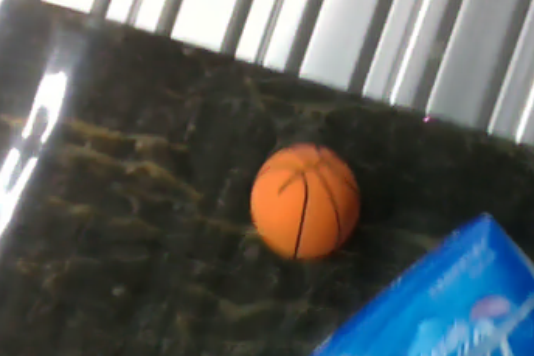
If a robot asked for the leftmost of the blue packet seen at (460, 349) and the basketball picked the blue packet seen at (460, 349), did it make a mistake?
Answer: yes
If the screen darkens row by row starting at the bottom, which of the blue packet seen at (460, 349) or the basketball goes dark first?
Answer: the blue packet
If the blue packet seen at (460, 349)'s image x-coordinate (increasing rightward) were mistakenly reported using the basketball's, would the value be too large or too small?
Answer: too small
